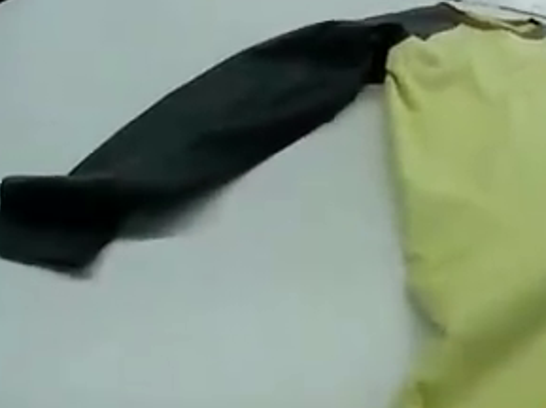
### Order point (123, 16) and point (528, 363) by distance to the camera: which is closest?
Point (528, 363).

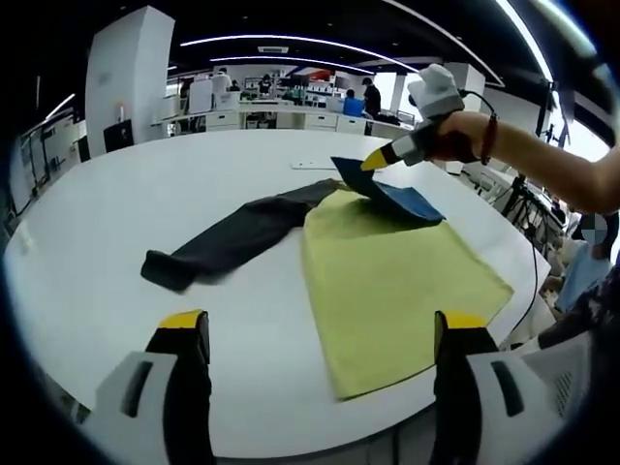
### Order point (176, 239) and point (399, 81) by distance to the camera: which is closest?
Point (176, 239).

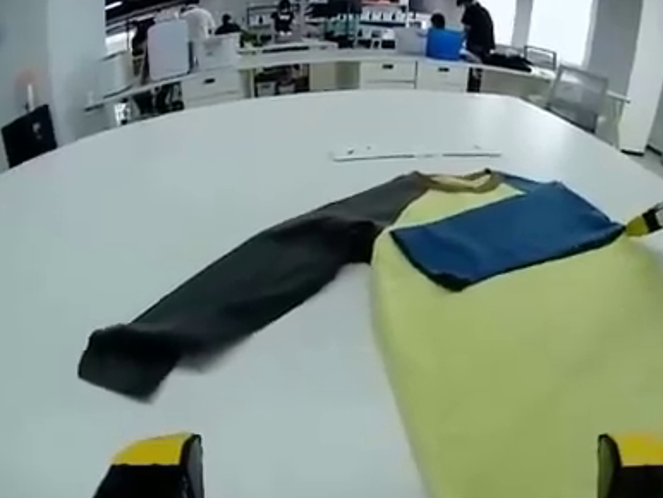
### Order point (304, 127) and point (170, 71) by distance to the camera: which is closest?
Point (304, 127).

